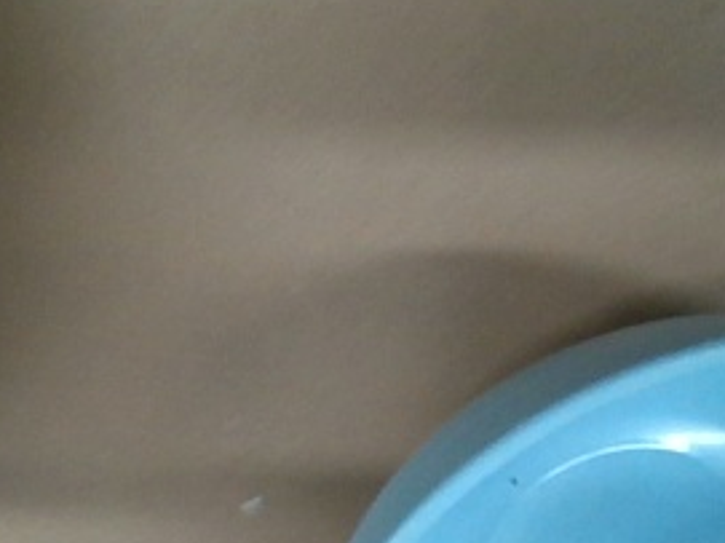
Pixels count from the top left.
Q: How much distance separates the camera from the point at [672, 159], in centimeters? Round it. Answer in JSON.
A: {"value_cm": 18}
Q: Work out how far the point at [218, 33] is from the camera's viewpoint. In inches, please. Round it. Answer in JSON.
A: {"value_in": 7}
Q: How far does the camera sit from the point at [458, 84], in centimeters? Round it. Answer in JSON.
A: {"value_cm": 18}
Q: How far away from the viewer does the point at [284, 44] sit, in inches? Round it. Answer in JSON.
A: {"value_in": 7}
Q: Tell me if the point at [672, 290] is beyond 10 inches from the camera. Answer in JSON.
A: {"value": false}
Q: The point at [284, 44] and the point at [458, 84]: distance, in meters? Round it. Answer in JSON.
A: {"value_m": 0.03}
